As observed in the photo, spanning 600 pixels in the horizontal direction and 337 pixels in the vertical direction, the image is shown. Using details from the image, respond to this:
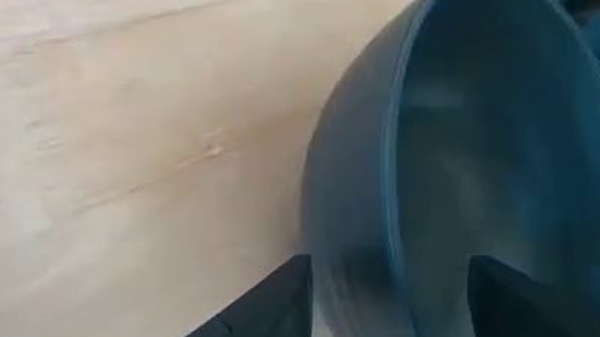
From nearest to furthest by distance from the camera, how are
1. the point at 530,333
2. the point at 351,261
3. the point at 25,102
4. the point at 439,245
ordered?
the point at 530,333
the point at 351,261
the point at 25,102
the point at 439,245

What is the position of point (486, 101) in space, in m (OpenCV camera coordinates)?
(0.073, -0.026, 0.180)

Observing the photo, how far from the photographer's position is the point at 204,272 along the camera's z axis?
164mm

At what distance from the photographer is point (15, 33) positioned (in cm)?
14.3

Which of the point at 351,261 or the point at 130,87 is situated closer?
the point at 351,261

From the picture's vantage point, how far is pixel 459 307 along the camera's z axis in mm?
166

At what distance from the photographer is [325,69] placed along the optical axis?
0.221m

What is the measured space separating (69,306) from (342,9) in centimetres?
17.8

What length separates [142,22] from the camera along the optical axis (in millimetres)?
169

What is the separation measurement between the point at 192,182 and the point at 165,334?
52mm

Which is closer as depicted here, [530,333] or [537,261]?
[530,333]

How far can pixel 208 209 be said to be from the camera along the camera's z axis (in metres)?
0.172

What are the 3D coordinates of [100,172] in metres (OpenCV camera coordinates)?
(-0.062, 0.001, 0.151)

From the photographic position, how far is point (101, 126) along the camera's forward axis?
0.506ft

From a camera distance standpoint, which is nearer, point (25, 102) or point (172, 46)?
point (25, 102)

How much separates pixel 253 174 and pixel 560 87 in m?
0.124

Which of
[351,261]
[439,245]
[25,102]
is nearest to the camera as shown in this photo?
[351,261]

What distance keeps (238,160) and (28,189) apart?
0.071 m

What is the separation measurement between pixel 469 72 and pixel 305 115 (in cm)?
7.1

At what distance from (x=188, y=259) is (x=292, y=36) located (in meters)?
0.109

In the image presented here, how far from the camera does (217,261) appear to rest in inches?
6.64

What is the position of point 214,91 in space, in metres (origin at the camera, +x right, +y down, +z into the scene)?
(-0.032, -0.029, 0.183)

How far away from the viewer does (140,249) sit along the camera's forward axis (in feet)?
0.505
